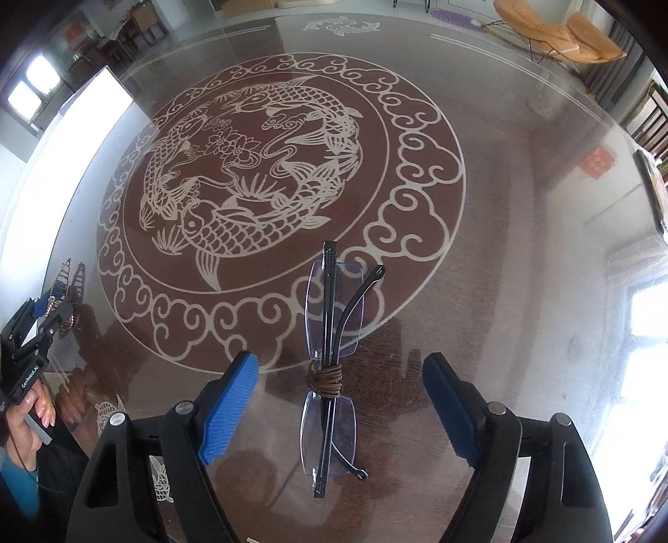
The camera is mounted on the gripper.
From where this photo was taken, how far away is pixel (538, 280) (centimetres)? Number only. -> 13.4
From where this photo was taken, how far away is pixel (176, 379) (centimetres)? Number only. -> 14.4
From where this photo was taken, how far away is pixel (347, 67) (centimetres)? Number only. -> 19.1
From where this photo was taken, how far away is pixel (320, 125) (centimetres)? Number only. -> 17.3
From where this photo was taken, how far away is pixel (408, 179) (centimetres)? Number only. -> 15.6
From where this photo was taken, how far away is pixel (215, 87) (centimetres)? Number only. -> 20.6
